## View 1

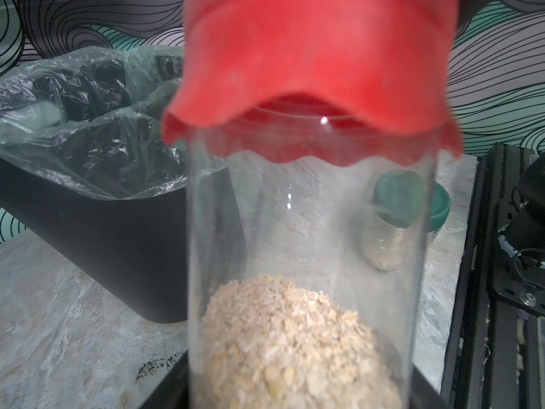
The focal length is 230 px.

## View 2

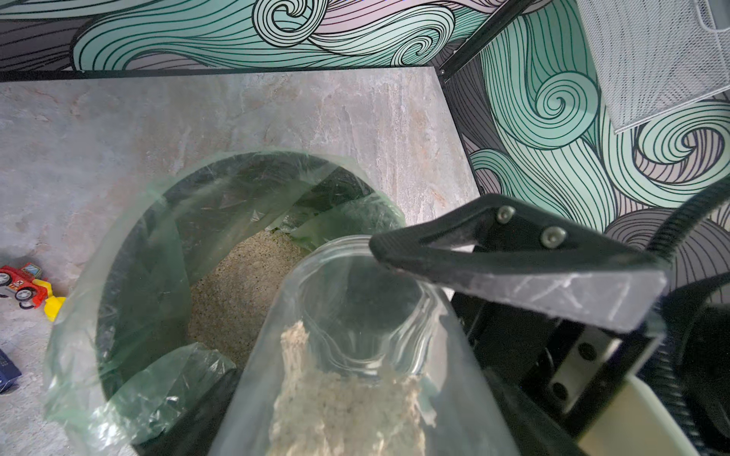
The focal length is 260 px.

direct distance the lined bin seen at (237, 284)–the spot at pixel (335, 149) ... 282 millimetres
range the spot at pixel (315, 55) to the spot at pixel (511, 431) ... 562 millimetres
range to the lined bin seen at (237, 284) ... 330 millimetres
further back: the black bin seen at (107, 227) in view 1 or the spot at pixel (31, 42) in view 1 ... the spot at pixel (31, 42) in view 1
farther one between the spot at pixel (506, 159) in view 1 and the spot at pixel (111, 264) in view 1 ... the spot at pixel (506, 159) in view 1
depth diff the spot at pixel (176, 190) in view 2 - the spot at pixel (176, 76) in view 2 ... -234 millimetres
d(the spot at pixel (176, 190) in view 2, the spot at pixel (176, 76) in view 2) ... 347 millimetres
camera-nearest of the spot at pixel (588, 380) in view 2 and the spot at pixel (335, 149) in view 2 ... the spot at pixel (588, 380) in view 2
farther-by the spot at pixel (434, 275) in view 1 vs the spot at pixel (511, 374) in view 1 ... 88 millimetres
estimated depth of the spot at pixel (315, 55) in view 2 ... 480 millimetres
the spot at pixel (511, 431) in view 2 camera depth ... 72 millimetres
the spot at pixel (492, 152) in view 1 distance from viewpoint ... 485 millimetres
